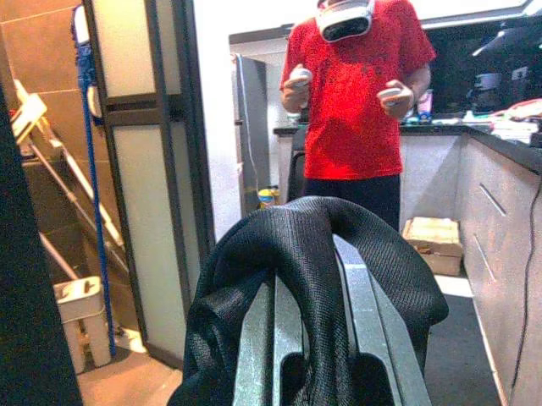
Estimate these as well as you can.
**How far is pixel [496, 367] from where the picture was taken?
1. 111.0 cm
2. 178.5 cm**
1. 111.0 cm

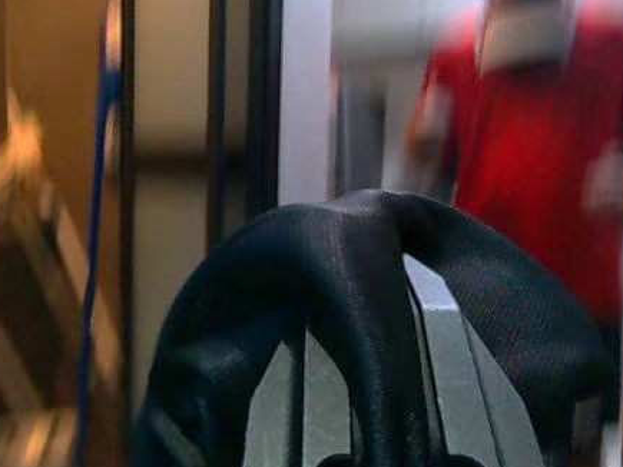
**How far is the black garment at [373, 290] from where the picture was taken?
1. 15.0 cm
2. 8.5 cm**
2. 8.5 cm

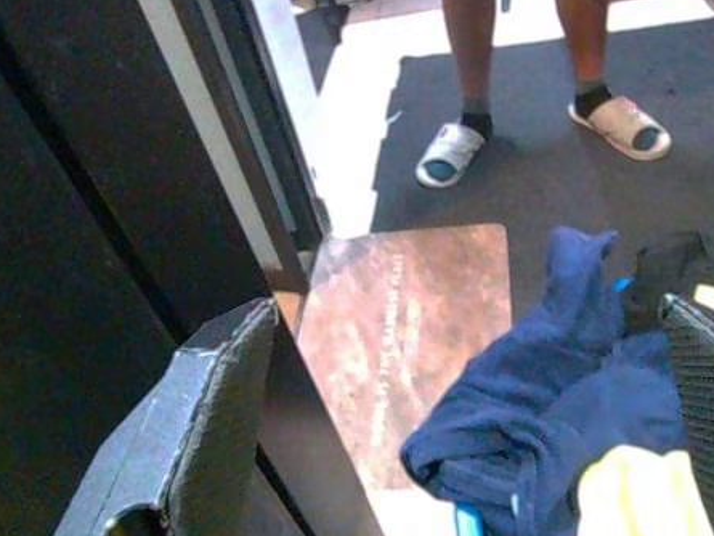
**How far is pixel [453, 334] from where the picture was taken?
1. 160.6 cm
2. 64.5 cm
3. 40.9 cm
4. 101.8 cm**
4. 101.8 cm

